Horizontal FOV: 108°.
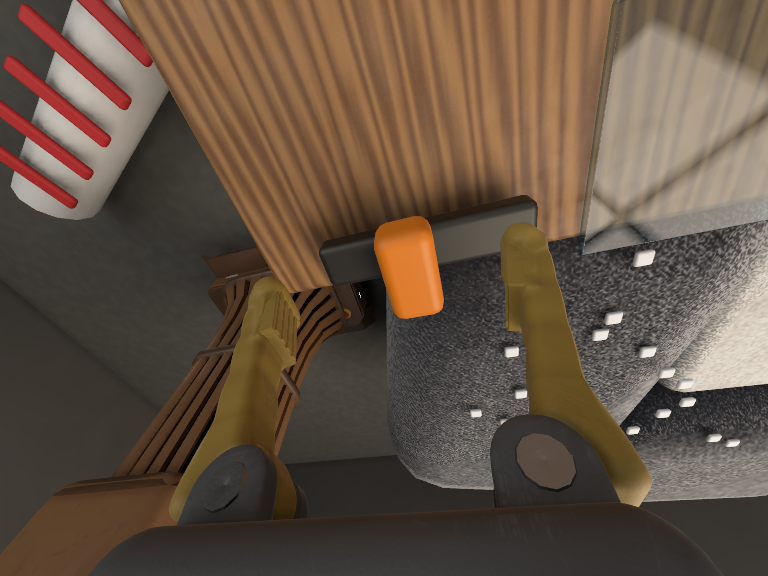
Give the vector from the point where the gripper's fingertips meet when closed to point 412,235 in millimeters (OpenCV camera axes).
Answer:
(19, -35, 84)

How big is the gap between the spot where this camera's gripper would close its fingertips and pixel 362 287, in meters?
1.09

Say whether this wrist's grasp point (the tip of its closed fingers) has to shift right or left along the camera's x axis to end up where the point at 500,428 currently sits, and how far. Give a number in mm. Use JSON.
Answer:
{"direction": "right", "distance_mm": 20}

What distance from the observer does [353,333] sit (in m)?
1.38

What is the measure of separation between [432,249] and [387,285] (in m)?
0.05

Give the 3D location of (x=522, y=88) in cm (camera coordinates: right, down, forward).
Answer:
(12.0, -17.2, 24.1)

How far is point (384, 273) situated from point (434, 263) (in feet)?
0.14

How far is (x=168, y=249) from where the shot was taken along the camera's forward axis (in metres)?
1.15

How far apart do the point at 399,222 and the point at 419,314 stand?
3.39 inches

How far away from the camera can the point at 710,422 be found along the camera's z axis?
1.956 feet

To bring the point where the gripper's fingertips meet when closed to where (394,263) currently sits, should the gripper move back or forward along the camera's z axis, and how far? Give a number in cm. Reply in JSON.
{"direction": "forward", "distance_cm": 9.4}

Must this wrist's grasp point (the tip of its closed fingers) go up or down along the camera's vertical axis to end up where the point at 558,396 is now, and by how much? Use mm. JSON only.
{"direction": "down", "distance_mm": 29}

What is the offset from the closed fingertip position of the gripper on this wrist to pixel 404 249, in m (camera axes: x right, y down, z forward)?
(0.013, -0.025, 0.086)

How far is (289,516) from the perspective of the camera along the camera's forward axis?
0.07 meters

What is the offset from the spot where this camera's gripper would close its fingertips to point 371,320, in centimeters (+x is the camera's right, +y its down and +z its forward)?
(-5.7, 14.5, 106.3)

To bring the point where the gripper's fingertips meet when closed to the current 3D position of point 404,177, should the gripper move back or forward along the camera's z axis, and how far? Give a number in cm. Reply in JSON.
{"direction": "forward", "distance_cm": 15.1}

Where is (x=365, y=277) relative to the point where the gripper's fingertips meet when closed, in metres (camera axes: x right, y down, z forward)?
(-0.023, -0.006, 0.168)

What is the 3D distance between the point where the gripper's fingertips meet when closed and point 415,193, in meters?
0.19

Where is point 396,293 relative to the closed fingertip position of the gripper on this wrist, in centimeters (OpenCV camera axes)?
(0.8, 1.1, 11.2)

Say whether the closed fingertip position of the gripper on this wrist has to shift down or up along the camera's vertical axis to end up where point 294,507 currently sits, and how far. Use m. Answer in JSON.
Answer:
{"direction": "down", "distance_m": 0.059}
